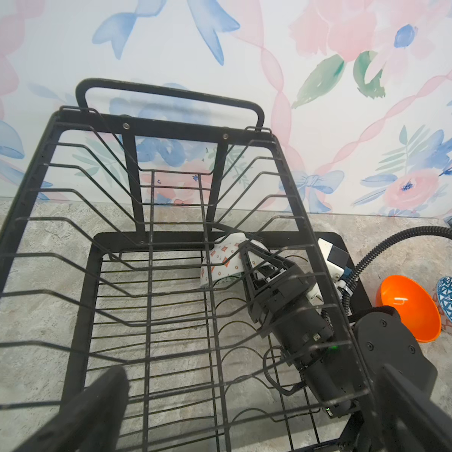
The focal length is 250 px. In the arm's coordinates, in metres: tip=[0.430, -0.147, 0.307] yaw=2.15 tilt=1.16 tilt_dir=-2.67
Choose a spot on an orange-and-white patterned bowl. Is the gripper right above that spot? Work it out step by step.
Orange-and-white patterned bowl: at (222, 261)
Spot straight below the gripper: (192, 432)
Offset right in the image ≈ 0.007 m
Offset up in the image ≈ 0.165 m
Image right, in the arm's axes = (cos(yaw), sin(yaw)) = (cos(2.15), sin(2.15)) = (-0.547, 0.837)
Image up, in the arm's axes = (-sin(yaw), cos(yaw)) = (-0.837, -0.547)
Move = offset right · image right + offset up · image up = 0.007 · (-0.547, 0.837) + 0.165 · (-0.837, -0.547) = (-0.142, -0.084) m
Goal = tip + move = (0.430, -0.147) + (-0.142, -0.084) = (0.288, -0.231) m
Distance to move = √((-0.142)² + (-0.084)²) = 0.165 m
Lined up (within 0.02 m)? 0.165 ≥ 0.02, so no
